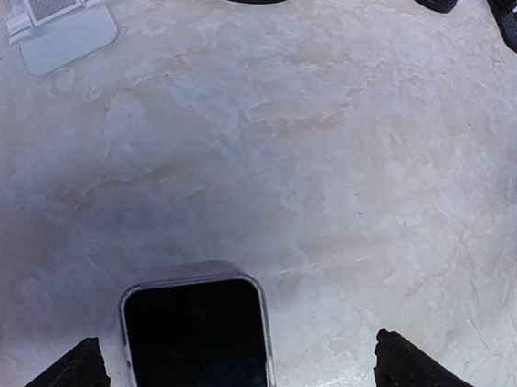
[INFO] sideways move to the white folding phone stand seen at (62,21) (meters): 0.124 to the left
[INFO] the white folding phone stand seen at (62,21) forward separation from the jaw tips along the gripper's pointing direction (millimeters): 157
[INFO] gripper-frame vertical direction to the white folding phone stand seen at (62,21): up
